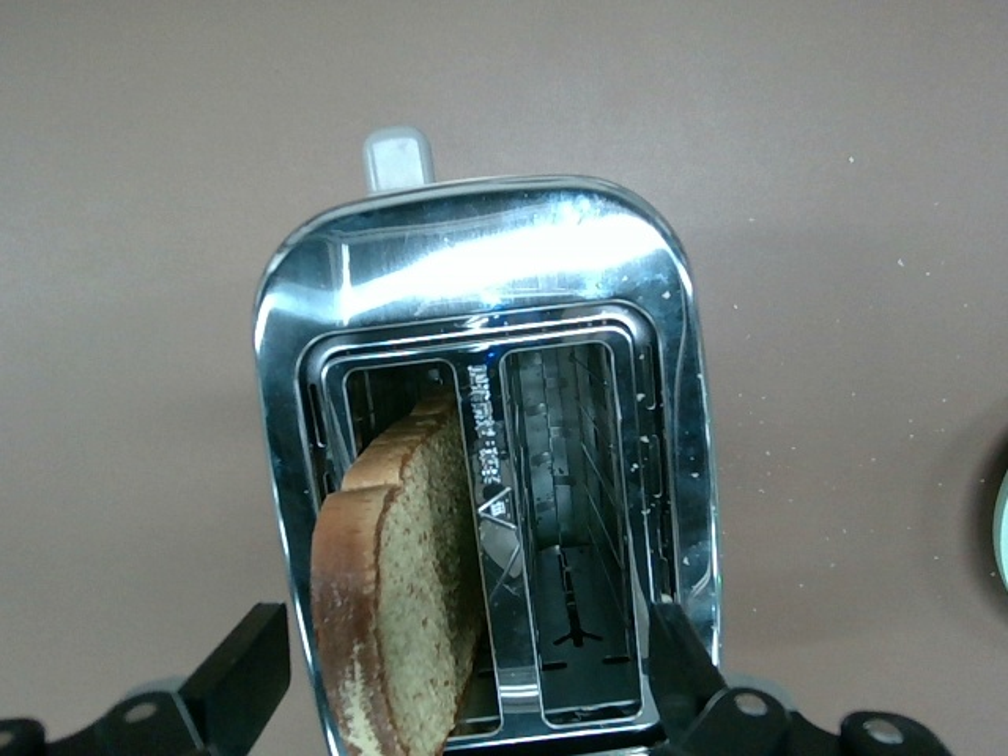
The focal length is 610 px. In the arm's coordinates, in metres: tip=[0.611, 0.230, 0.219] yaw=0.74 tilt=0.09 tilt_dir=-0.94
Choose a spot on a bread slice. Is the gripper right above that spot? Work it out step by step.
Bread slice: pixel (397, 591)
Where the gripper would land: (480, 540)
Error right in the image ≈ -0.023 m
Error up in the image ≈ -0.002 m
Image right, in the arm's axes = (cos(yaw), sin(yaw)) = (cos(0.74), sin(0.74)) = (0.738, 0.674)
Image up, in the arm's axes = (-sin(yaw), cos(yaw)) = (-0.674, 0.738)
Move = error right · image right + error up · image up = -0.023 · (0.738, 0.674) + (-0.002) · (-0.674, 0.738) = (-0.016, -0.017) m
Target = tip + move = (0.611, 0.230) + (-0.016, -0.017) = (0.595, 0.213) m
Distance to move = √((-0.016)² + (-0.017)²) = 0.023 m
Lined up (within 0.02 m)? 0.023 ≥ 0.02, so no
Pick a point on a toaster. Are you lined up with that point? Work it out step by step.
Toaster: pixel (533, 298)
Where the gripper would land: (480, 540)
Error right in the image ≈ 0.019 m
Error up in the image ≈ 0.083 m
Image right, in the arm's axes = (cos(yaw), sin(yaw)) = (cos(0.74), sin(0.74)) = (0.738, 0.674)
Image up, in the arm's axes = (-sin(yaw), cos(yaw)) = (-0.674, 0.738)
Move = error right · image right + error up · image up = 0.019 · (0.738, 0.674) + 0.083 · (-0.674, 0.738) = (-0.042, 0.074) m
Target = tip + move = (0.611, 0.230) + (-0.042, 0.074) = (0.569, 0.304) m
Distance to move = √((-0.042)² + 0.074²) = 0.085 m
Lined up (within 0.02 m)? 0.085 ≥ 0.02, so no
